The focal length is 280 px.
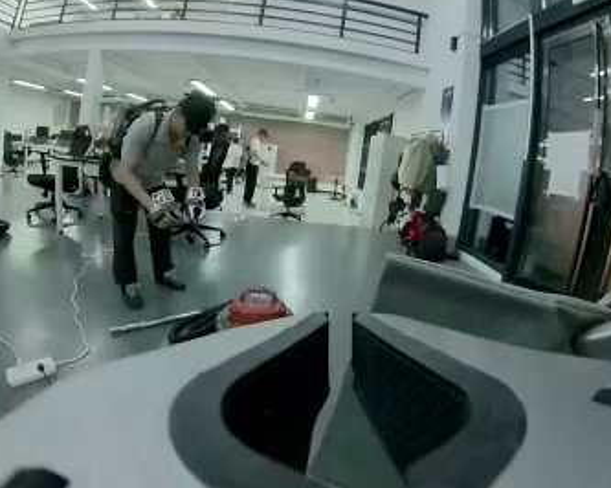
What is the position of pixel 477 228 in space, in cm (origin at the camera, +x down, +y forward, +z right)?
(-12.2, 312.7, 217.2)

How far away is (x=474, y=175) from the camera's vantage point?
305.1 centimetres

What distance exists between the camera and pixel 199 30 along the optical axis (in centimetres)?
320.2

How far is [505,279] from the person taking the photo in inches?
96.29

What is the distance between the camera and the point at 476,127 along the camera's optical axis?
287.1cm

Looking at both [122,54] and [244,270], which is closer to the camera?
[244,270]

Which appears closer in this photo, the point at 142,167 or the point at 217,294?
the point at 142,167

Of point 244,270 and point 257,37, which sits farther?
point 257,37

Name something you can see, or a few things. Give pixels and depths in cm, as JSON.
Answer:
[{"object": "person", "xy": [153, 199], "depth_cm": 132.2}]

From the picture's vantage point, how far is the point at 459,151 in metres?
2.98

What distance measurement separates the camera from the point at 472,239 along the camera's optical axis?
10.714ft

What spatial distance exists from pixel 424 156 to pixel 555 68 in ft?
5.66

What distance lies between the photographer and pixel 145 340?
1.41 metres

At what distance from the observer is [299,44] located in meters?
3.34

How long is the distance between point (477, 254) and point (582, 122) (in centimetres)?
189.5

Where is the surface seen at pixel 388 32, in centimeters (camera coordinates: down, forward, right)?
(-343.8, 352.7, 131.4)

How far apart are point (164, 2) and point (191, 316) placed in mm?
4864

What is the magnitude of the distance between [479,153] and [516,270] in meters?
1.53
